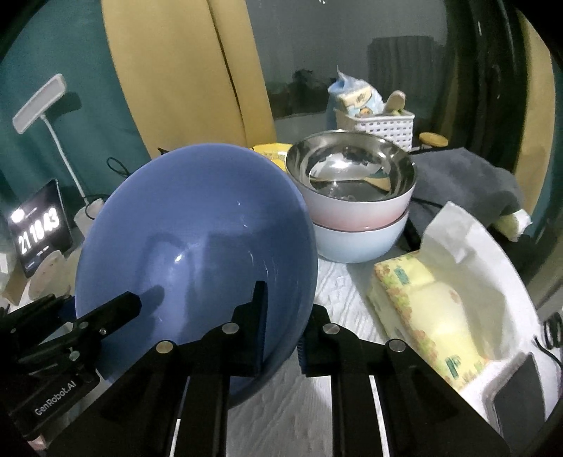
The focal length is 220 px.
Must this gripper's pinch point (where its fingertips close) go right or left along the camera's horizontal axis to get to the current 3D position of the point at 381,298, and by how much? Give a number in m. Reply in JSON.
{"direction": "right", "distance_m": 0.078}

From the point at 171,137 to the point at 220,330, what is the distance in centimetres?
33.6

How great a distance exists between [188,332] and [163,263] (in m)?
0.063

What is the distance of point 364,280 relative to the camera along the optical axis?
0.648ft

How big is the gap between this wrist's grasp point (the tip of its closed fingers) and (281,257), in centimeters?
2.0

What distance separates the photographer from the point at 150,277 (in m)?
0.158

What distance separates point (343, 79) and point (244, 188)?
0.263 metres

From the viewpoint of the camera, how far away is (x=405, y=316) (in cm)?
11.6

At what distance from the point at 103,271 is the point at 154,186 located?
0.080 m

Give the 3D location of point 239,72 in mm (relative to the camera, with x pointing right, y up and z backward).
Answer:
(-56, 222, -246)

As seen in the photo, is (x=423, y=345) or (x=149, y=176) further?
(x=149, y=176)

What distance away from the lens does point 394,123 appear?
231 mm

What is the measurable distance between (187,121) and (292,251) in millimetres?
292

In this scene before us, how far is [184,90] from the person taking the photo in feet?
0.823

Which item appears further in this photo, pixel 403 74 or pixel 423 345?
pixel 403 74

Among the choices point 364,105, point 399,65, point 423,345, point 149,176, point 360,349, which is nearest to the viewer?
point 360,349

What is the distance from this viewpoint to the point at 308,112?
535mm

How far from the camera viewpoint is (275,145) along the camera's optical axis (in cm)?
31.7

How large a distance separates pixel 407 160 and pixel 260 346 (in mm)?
185

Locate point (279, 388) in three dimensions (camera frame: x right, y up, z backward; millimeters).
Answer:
(1, -125, -138)

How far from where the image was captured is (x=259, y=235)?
0.155m

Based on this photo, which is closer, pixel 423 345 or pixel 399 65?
pixel 423 345

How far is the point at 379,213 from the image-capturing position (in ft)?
0.476

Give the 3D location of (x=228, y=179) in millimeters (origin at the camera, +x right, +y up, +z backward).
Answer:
(-36, 36, -150)

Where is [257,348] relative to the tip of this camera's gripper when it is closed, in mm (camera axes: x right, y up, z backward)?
(-9, -6, 60)

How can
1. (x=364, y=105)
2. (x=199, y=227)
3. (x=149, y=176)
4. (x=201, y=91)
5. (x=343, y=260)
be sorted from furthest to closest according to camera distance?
1. (x=201, y=91)
2. (x=364, y=105)
3. (x=343, y=260)
4. (x=199, y=227)
5. (x=149, y=176)

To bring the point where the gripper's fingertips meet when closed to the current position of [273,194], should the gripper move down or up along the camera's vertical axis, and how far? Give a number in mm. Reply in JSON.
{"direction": "up", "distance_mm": 57}
